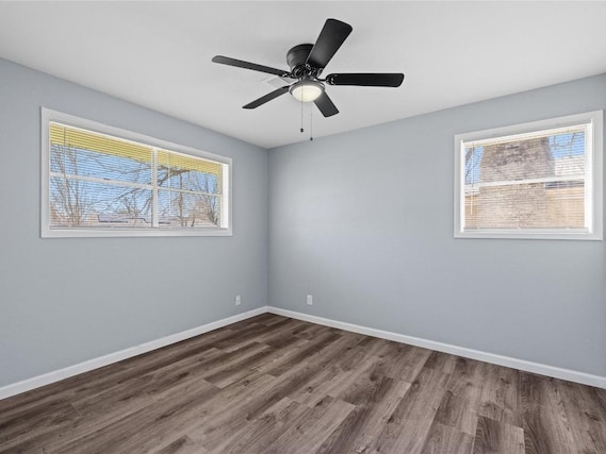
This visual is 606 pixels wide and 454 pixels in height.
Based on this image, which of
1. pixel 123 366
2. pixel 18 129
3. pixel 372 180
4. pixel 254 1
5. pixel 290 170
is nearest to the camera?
pixel 254 1

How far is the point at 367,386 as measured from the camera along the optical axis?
251 cm

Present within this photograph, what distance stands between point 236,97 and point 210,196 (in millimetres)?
1483

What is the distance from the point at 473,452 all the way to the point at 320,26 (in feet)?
9.07

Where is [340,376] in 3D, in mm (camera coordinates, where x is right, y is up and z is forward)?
(332, -1345, 2678)

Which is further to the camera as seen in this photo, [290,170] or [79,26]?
[290,170]

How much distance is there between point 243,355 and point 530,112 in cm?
365

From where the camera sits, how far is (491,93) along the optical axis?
9.36 ft

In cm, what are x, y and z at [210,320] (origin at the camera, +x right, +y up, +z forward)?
(-120, -121, 383)

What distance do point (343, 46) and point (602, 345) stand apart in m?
3.16

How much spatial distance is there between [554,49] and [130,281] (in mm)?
4098

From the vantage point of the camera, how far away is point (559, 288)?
2657 millimetres

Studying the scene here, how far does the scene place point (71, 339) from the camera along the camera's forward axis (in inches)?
102

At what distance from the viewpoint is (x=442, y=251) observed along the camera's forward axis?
3244 millimetres

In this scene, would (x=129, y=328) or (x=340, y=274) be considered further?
(x=340, y=274)

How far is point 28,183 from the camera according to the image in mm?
2366

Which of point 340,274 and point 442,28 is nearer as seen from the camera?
point 442,28

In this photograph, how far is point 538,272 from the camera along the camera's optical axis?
275 centimetres

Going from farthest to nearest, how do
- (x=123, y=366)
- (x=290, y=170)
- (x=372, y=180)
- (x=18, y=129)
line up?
(x=290, y=170)
(x=372, y=180)
(x=123, y=366)
(x=18, y=129)

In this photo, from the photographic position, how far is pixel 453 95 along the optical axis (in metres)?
2.89

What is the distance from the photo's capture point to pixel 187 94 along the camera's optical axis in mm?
2844

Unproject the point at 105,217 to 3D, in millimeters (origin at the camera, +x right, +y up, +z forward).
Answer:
(-1927, 93, 2887)

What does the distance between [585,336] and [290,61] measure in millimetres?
3282
